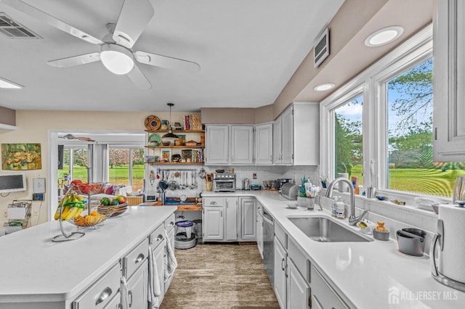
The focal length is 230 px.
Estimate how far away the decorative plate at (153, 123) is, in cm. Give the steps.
Endpoints: (144, 122), (161, 122)
True size ≈ 33.5 cm
Size in pixels = 161 - 144 = 17 px
Distance = focal length · true size / size in pixels = 230 · 33.5 / 17 = 453.2 cm
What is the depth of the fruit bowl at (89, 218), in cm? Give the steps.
Endpoints: (73, 224), (113, 211)
True size ≈ 28.8 cm
Size in pixels = √((113 - 73)² + (224 - 211)²) = 42 px
Distance = focal length · true size / size in pixels = 230 · 28.8 / 42 = 157.7 cm
